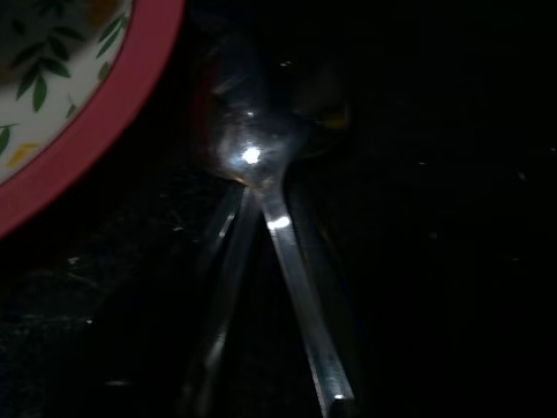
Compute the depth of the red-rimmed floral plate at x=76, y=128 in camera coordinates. 122 mm
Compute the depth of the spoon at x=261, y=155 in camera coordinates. 103 mm
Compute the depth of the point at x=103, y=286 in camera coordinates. 123 mm
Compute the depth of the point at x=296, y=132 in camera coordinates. 105 mm
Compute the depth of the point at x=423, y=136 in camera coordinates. 153 mm
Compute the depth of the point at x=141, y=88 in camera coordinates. 128 mm
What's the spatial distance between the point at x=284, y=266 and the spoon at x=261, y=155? 26 mm
